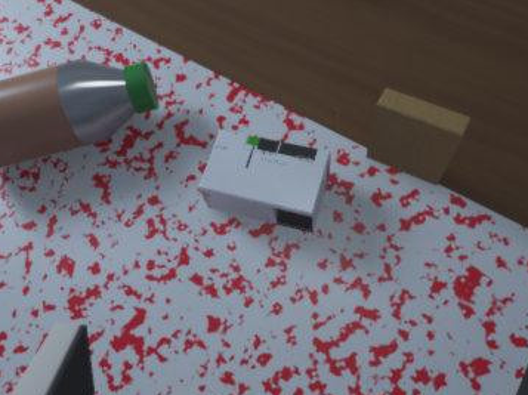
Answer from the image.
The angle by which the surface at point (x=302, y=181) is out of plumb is 90°.
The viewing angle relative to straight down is 25°.
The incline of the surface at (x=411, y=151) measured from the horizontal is 90°.
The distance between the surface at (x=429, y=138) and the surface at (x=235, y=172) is 0.10 m.
